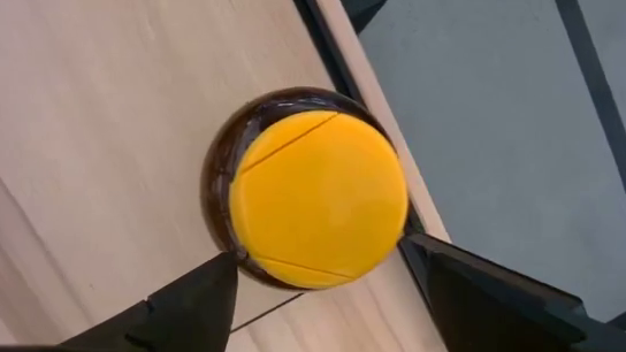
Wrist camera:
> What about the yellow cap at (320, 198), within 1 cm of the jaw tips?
No.
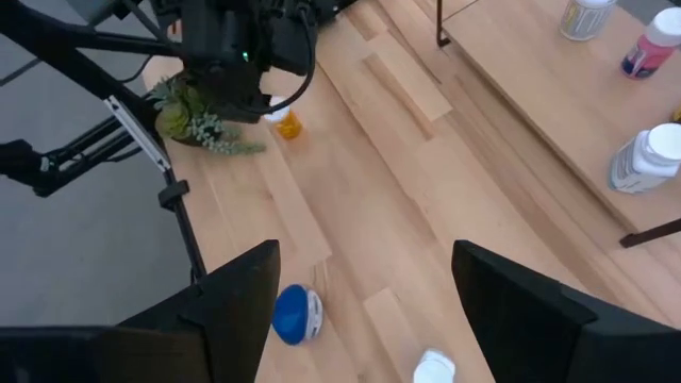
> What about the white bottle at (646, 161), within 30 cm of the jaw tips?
No.
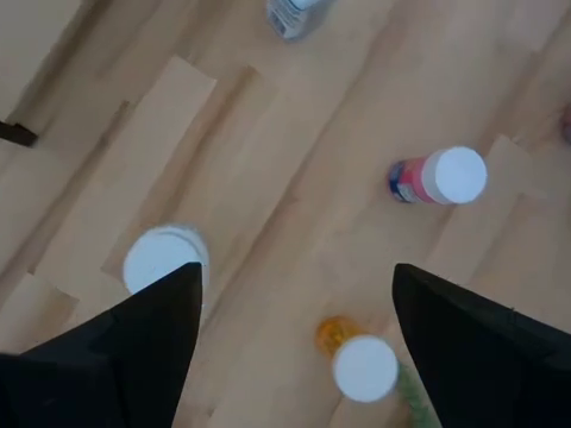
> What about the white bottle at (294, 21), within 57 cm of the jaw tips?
Yes.
